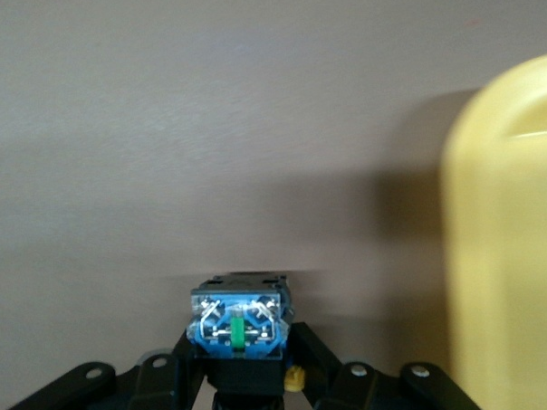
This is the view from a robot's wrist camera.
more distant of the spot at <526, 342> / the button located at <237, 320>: spot at <526, 342>
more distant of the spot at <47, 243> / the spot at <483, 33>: spot at <47, 243>
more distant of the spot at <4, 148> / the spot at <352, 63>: spot at <4, 148>
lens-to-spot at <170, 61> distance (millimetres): 160
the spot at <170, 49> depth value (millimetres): 160
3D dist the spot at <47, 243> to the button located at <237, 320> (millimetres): 122
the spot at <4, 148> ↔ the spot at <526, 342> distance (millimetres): 263
